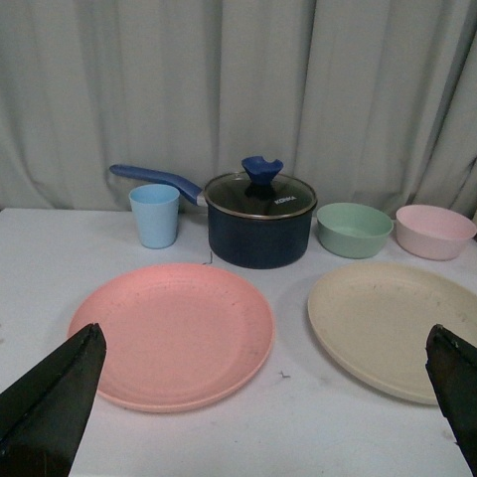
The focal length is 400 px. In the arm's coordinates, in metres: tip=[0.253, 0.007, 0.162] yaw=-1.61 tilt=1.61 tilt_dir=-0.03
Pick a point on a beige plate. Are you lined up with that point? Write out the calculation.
Beige plate: at (411, 323)
Spot straight below the gripper: below the picture
Offset right in the picture ≈ 0.228 m
Offset up in the picture ≈ 0.298 m
Picture right, in the arm's axes = (cos(yaw), sin(yaw)) = (cos(-1.61), sin(-1.61)) = (-0.039, -0.999)
Picture up, in the arm's axes = (-sin(yaw), cos(yaw)) = (0.999, -0.039)
Move = offset right × picture right + offset up × picture up = 0.228 × (-0.039, -0.999) + 0.298 × (0.999, -0.039) = (0.289, -0.239) m
Goal = tip + move = (0.253, 0.007) + (0.289, -0.239) = (0.542, -0.232) m
Distance to move = √(0.289² + (-0.239)²) = 0.375 m
Lined up (within 0.02 m)? 0.375 ≥ 0.02, so no
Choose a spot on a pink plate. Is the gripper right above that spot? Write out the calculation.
Pink plate: at (171, 333)
Spot straight below the gripper: below the picture
Offset right in the picture ≈ -0.059 m
Offset up in the picture ≈ 0.280 m
Picture right, in the arm's axes = (cos(yaw), sin(yaw)) = (cos(-1.61), sin(-1.61)) = (-0.039, -0.999)
Picture up, in the arm's axes = (-sin(yaw), cos(yaw)) = (0.999, -0.039)
Move = offset right × picture right + offset up × picture up = -0.059 × (-0.039, -0.999) + 0.280 × (0.999, -0.039) = (0.282, 0.048) m
Goal = tip + move = (0.253, 0.007) + (0.282, 0.048) = (0.535, 0.055) m
Distance to move = √(0.282² + 0.048²) = 0.286 m
Lined up (within 0.02 m)? 0.286 ≥ 0.02, so no
